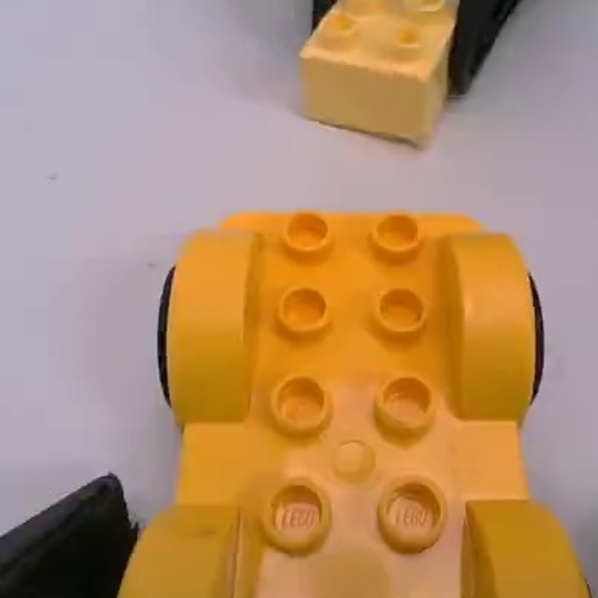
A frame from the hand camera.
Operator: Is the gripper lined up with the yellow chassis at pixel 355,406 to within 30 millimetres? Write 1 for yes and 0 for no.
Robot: 1
